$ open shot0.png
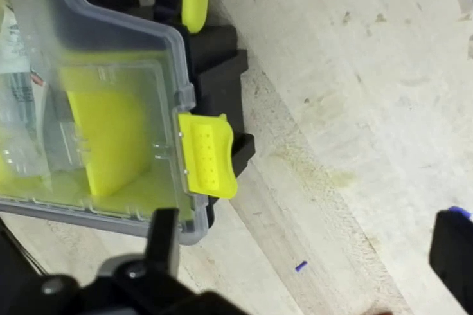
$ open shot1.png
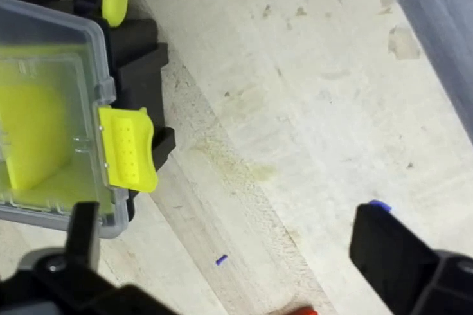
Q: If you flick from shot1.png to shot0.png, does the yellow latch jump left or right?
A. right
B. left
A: A. right
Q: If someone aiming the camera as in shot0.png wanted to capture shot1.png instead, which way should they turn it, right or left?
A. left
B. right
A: B. right
